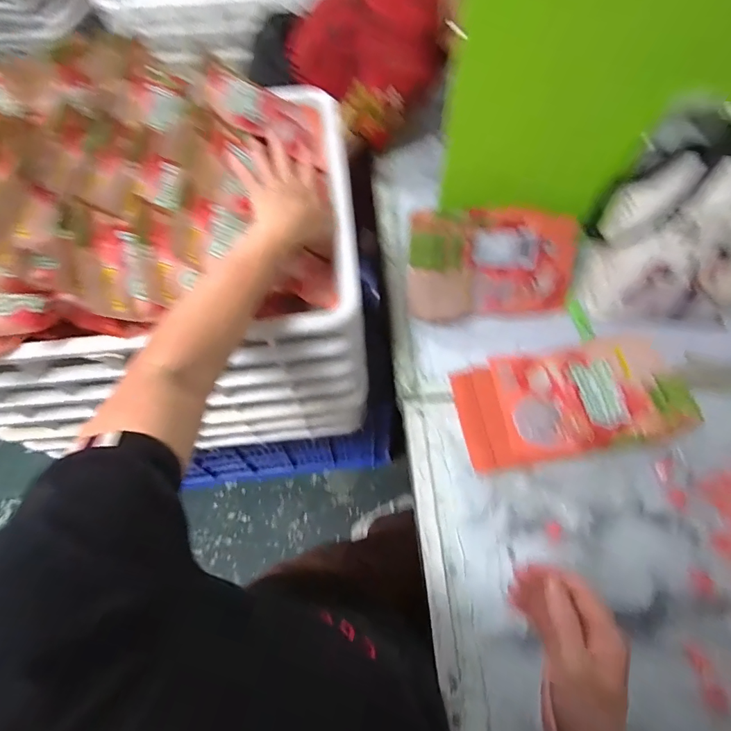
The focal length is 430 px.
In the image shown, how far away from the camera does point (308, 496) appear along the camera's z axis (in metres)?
1.250

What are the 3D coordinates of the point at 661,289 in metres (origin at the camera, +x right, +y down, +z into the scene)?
(0.439, -0.113, 0.641)

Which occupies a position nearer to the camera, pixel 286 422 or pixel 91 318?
pixel 91 318

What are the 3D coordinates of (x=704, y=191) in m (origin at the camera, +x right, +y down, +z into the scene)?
(0.419, -0.215, 0.528)

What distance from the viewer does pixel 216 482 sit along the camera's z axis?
122.5cm

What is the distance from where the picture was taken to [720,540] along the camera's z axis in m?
0.580

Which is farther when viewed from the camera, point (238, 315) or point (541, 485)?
point (541, 485)

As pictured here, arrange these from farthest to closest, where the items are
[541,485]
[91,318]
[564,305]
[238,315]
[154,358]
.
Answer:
[564,305], [541,485], [91,318], [238,315], [154,358]

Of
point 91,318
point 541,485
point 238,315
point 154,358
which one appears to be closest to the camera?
point 154,358

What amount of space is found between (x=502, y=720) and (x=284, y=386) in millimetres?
480

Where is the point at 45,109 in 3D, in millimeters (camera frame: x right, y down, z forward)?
(-409, -327, 537)

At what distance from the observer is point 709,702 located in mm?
484

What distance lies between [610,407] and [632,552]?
189 millimetres

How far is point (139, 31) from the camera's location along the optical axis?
1.047m

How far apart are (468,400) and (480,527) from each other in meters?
0.174

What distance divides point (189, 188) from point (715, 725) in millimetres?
833

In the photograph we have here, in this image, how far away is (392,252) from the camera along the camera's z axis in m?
0.824

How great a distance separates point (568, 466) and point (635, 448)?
101 millimetres

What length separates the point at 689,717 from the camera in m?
0.477

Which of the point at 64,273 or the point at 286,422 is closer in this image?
the point at 64,273

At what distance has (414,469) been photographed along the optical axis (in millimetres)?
626

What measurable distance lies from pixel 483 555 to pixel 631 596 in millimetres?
184

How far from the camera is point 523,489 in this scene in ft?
1.949
